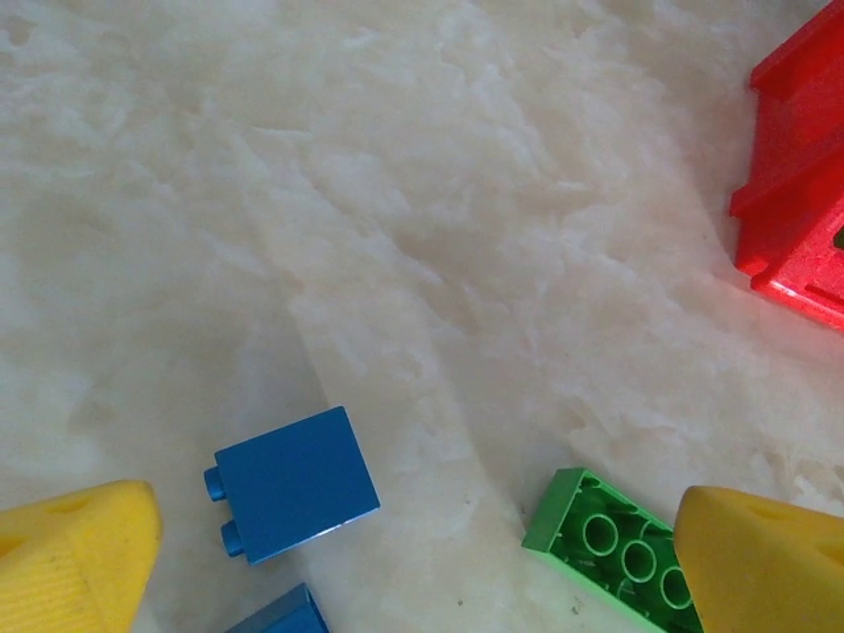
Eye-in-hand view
Question: Were the wrist camera rolled upside down about its lens axis, would the green studded plastic brick at column 587, row 530 show up to the left or right of the small blue studded plastic brick at column 294, row 482?
Answer: Left.

Question: Which way, rightward or leftward in the camera's view, must the small blue studded plastic brick at column 294, row 482 be slid to knock into the green studded plastic brick at column 587, row 530?
Answer: Rightward.

